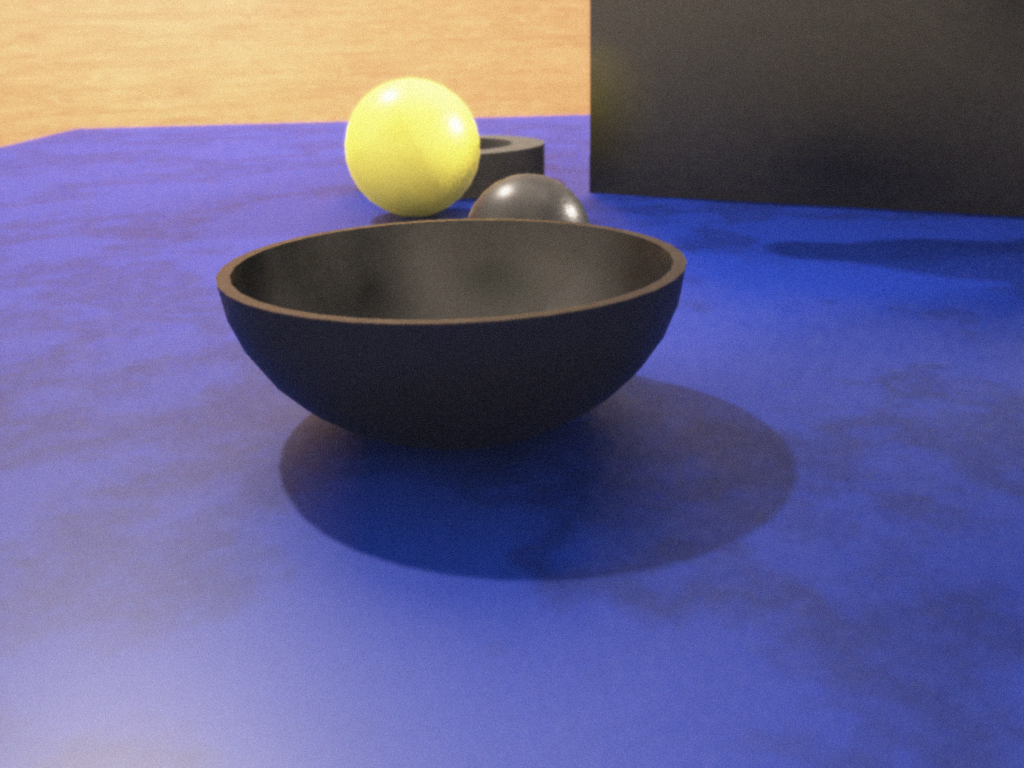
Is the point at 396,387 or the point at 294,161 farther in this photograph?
the point at 294,161

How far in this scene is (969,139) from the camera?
464 mm

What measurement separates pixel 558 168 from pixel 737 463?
1.580ft

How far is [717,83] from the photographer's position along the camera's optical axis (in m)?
0.510

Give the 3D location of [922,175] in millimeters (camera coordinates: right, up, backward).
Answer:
(199, 101, -478)

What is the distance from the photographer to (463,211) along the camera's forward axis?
0.513 m

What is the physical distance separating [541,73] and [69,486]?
3326 mm

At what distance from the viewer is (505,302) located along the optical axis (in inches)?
10.82

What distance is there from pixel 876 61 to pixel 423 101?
21.7cm

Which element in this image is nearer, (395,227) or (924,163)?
(395,227)

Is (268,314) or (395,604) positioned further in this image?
(268,314)

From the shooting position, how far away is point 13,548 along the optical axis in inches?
7.17

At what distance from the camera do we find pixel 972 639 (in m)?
0.148

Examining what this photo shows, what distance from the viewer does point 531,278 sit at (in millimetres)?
274

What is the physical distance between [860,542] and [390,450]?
0.330 feet

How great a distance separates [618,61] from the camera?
530 millimetres

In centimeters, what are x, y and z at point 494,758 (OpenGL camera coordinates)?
(-0.2, -4.8, -12.6)
